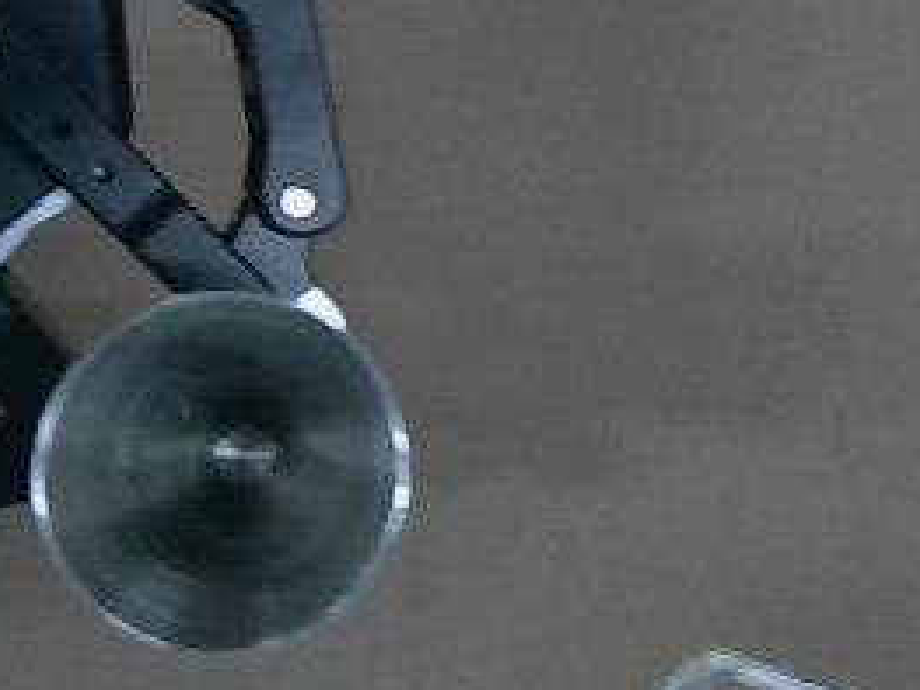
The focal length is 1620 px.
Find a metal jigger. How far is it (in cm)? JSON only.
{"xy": [218, 474], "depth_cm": 24.6}
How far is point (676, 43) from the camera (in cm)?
43.8
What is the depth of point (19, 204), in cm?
24.1
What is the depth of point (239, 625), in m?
0.221
